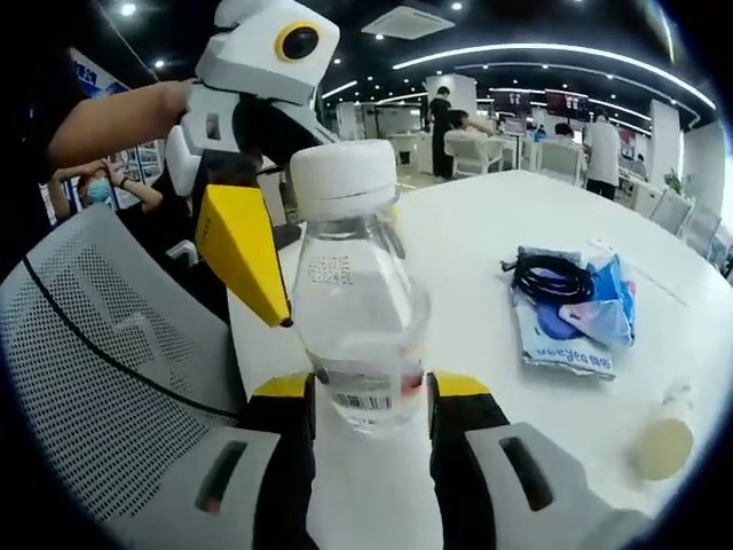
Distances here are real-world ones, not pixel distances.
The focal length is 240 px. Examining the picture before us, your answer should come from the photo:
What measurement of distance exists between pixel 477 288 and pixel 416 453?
20.0 centimetres

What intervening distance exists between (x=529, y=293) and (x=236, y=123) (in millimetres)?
312

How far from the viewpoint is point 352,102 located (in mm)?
5156

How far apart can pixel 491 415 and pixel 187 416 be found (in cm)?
19.2

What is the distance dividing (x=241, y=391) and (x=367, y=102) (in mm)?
6623

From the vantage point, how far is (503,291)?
0.26 metres

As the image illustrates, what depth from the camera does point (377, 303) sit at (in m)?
0.08

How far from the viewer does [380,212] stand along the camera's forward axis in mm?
74

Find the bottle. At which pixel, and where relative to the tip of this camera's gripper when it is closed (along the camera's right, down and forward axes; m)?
(357, 309), offset (-0.015, -0.042, -0.048)

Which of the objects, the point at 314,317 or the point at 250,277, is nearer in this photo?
the point at 250,277

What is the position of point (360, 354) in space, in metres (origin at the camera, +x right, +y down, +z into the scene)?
(-0.004, 0.031, 0.085)

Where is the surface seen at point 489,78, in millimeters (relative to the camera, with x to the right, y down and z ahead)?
(2858, -4609, 3891)

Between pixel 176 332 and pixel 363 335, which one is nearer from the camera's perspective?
pixel 363 335

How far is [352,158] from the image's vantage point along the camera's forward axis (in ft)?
0.21

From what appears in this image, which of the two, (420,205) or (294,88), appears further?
(420,205)

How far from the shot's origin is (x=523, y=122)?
2391 millimetres

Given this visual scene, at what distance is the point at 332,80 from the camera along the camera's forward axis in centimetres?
463.3

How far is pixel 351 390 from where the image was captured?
0.10 meters
